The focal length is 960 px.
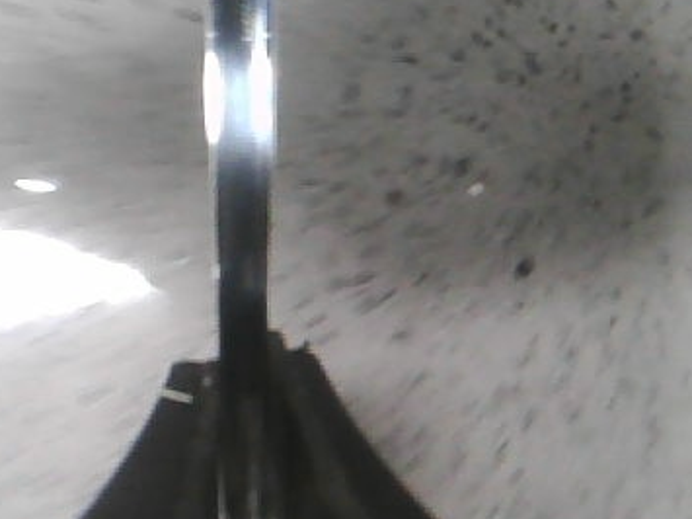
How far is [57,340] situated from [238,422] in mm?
87

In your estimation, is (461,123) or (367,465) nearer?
(367,465)

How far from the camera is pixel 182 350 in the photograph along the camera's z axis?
0.593 ft

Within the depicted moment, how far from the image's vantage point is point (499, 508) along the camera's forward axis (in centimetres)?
19.9

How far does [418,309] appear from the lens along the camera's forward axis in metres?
0.185

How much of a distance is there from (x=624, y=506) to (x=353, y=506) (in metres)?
0.134

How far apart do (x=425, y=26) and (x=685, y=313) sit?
2.92 inches

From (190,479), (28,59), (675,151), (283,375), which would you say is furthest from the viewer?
(675,151)

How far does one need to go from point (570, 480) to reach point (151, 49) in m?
0.116

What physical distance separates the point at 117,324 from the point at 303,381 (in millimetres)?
80

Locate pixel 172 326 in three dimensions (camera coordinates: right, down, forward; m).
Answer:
(-0.032, 0.013, 0.179)

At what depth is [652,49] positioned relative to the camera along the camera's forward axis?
17.7cm

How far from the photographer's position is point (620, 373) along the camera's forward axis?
19.5cm

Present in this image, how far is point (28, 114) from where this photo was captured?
0.164 meters

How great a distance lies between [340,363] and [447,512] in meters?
0.038

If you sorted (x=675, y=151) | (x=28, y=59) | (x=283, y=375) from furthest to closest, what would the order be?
(x=675, y=151)
(x=28, y=59)
(x=283, y=375)

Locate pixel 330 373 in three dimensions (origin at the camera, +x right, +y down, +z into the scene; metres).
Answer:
(-0.003, 0.022, 0.186)

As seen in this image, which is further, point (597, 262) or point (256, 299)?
point (597, 262)

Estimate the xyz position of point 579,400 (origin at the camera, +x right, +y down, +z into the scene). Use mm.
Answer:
(44, 27, 195)

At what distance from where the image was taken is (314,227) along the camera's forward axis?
0.581 feet

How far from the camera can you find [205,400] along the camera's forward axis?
101 millimetres

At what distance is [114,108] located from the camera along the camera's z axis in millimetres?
166
